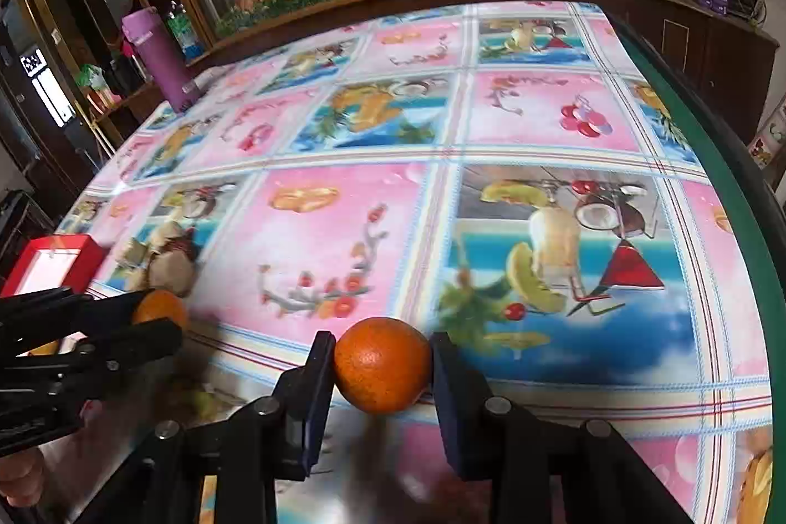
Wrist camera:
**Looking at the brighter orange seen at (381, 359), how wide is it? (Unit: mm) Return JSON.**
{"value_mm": 30}

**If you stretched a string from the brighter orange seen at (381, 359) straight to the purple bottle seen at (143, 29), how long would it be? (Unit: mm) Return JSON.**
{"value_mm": 622}

